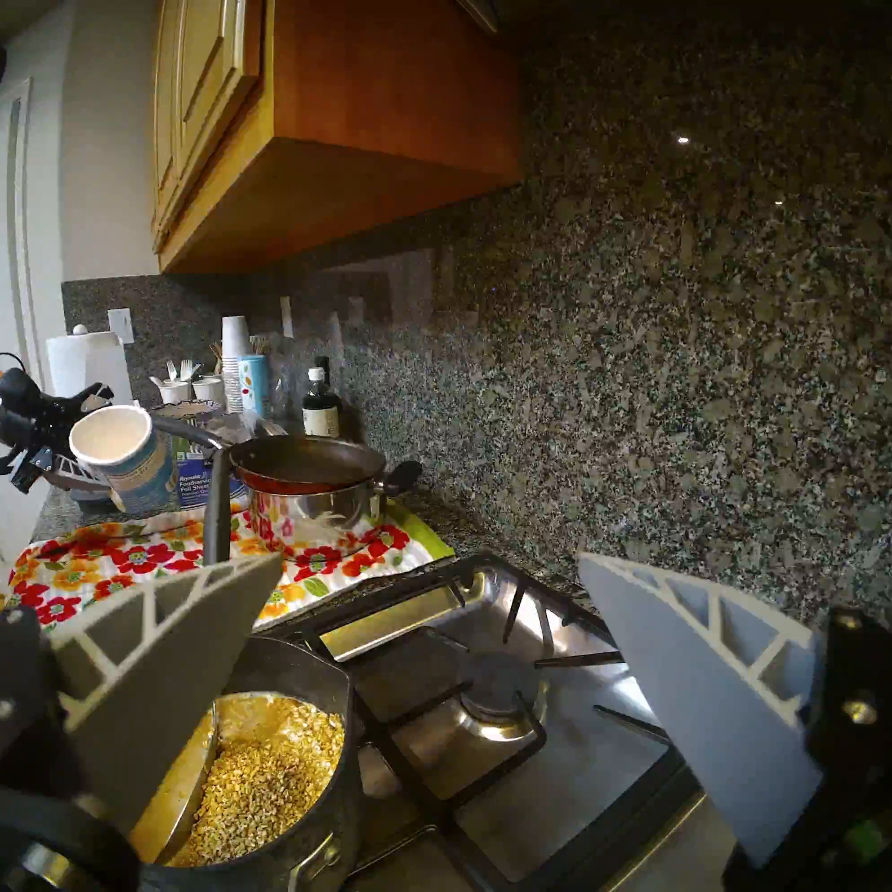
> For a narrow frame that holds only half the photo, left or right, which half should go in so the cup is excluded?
right
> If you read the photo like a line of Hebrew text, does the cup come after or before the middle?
after
